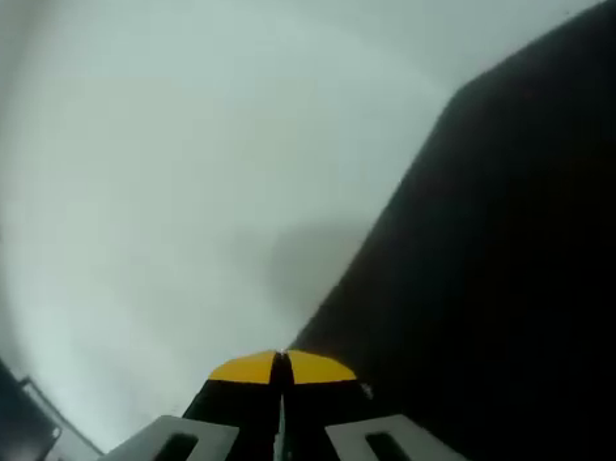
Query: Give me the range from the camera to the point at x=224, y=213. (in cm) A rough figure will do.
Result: Roughly 57 cm.
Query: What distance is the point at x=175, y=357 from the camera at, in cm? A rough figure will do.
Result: Roughly 70 cm.
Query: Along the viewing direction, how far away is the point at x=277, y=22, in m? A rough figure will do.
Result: Roughly 0.46 m.
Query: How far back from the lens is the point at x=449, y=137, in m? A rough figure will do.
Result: Roughly 0.34 m.
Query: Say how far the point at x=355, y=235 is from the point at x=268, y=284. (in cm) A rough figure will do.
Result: Roughly 22 cm.
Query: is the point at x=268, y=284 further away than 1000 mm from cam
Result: No.
